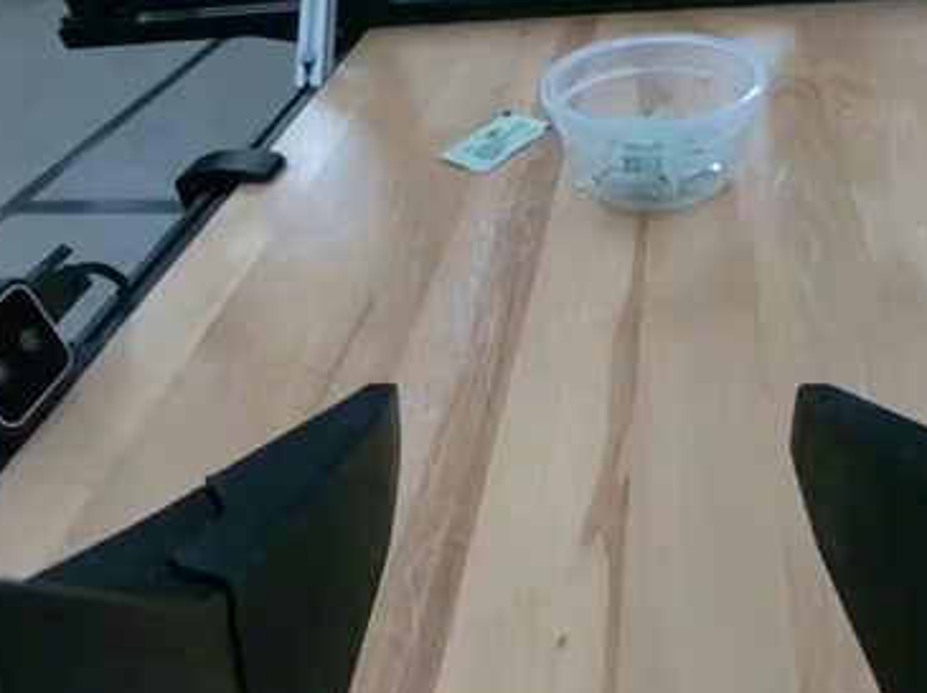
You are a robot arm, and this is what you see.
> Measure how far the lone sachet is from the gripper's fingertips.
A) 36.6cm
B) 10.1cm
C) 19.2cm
A) 36.6cm
